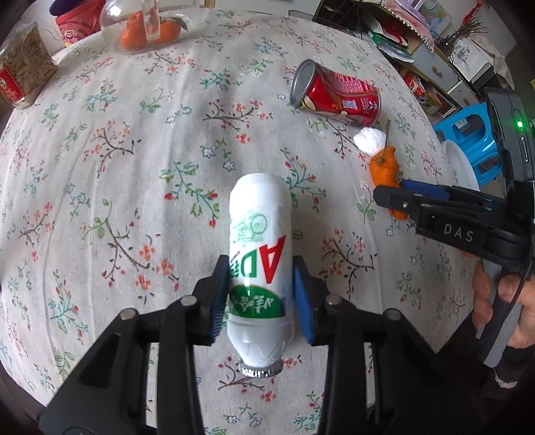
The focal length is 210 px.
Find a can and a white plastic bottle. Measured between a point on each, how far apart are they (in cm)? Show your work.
Can: at (334, 94), depth ≈ 15.9 cm
White plastic bottle: at (257, 268), depth ≈ 9.8 cm
Offset across the image ≈ 15.3 cm
Depth offset = 15.9 − 9.8 = 6.1 cm
Straight-line distance = √(offset across the image² + depth offset²) = √(15.3² + 6.1²) = 16.5 cm
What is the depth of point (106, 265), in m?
0.107
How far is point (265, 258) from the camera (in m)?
0.100
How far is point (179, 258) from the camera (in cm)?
12.0
